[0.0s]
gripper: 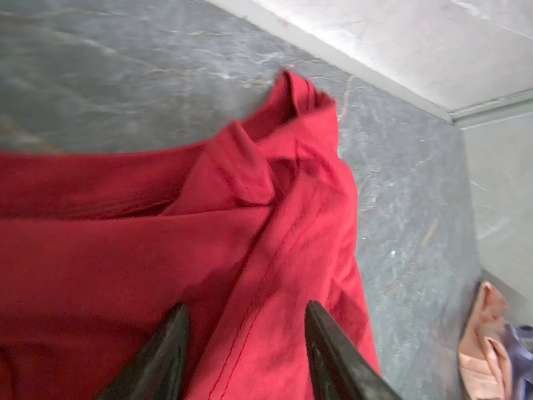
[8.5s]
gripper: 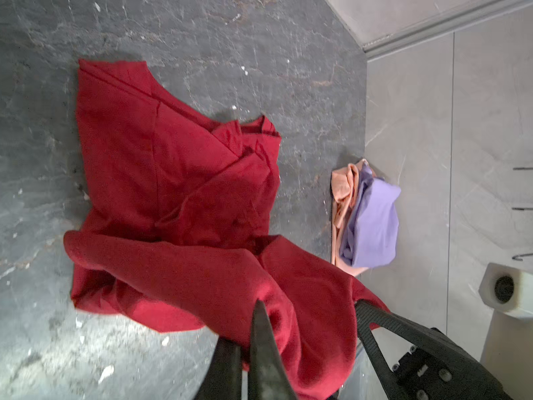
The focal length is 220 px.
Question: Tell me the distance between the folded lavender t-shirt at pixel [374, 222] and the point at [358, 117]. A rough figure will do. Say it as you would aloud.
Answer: twenty-six centimetres

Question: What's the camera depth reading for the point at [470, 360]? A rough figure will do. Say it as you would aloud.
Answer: sixteen centimetres

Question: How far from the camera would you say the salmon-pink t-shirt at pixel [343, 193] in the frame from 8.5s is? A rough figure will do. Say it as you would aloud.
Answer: forty-eight centimetres

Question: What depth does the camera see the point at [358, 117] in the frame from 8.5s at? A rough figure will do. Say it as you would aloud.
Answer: sixty centimetres

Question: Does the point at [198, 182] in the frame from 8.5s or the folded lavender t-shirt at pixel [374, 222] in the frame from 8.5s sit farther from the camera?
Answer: the folded lavender t-shirt at pixel [374, 222] in the frame from 8.5s

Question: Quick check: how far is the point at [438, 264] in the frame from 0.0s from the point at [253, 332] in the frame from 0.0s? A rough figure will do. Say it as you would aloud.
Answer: thirty-two centimetres

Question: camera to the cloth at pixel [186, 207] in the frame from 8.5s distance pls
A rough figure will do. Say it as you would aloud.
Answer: twenty-two centimetres

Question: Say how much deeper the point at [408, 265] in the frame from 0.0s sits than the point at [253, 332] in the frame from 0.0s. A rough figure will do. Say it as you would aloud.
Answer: fifteen centimetres

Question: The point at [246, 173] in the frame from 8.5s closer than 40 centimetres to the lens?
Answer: yes

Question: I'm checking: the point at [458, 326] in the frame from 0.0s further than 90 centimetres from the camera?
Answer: no

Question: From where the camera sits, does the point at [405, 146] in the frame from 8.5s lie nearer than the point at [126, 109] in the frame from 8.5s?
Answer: no

